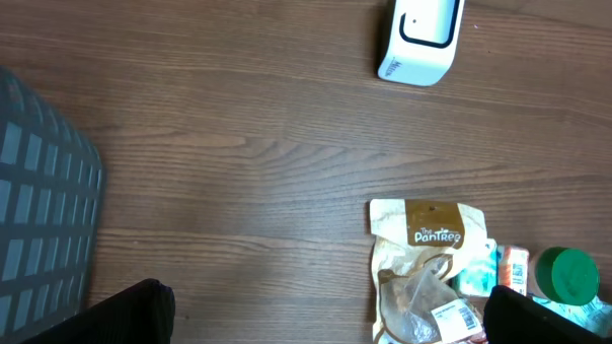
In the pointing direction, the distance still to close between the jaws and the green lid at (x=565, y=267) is 228 mm.
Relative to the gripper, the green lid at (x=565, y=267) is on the right.
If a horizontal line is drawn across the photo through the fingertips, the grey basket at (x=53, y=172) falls above it.
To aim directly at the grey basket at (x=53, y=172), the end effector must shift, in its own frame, down.
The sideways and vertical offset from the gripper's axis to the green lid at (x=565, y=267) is 280 mm to the right and 182 mm down.
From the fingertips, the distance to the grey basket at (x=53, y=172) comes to 269 mm.
